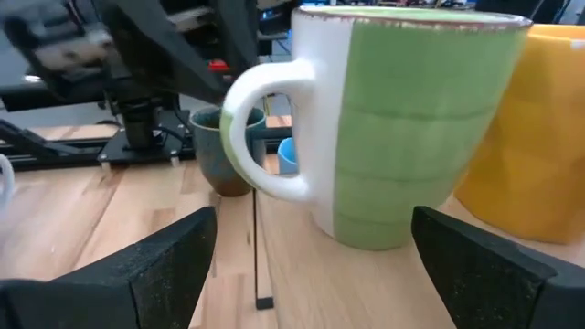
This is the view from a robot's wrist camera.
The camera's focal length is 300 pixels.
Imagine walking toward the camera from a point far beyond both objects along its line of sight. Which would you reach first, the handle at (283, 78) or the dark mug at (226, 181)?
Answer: the dark mug
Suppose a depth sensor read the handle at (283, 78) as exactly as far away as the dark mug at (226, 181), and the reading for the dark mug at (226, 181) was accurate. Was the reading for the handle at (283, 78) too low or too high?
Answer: too high
